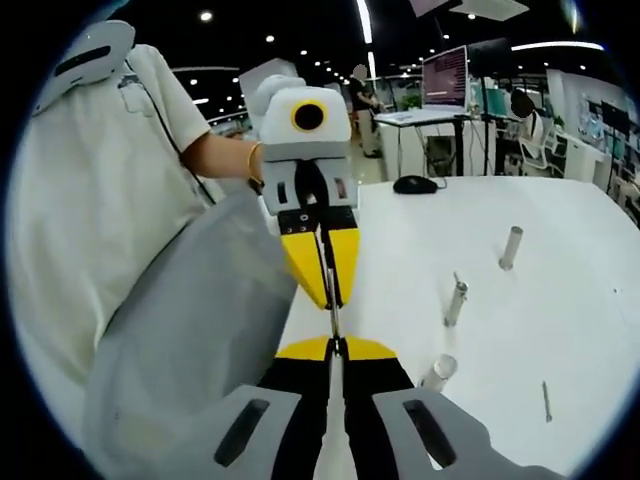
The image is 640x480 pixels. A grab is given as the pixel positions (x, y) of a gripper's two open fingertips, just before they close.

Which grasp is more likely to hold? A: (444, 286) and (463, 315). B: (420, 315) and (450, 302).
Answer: A

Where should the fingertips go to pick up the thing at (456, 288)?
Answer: [[433, 314], [472, 292]]

